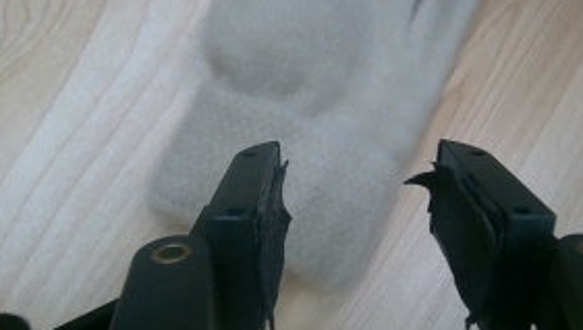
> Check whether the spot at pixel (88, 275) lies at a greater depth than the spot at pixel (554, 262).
yep
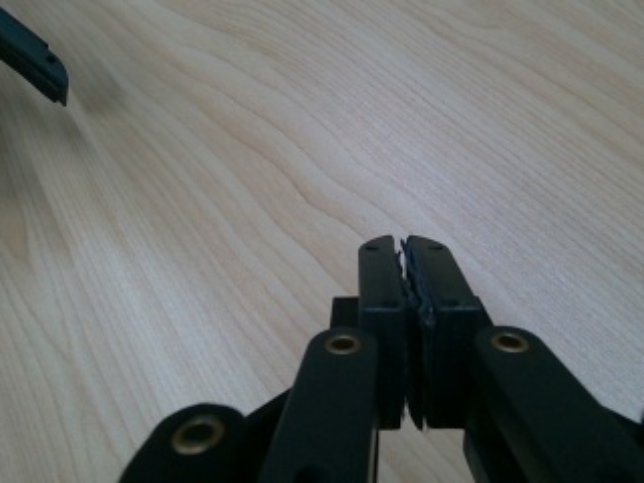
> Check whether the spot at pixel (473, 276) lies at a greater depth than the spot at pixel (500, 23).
nope
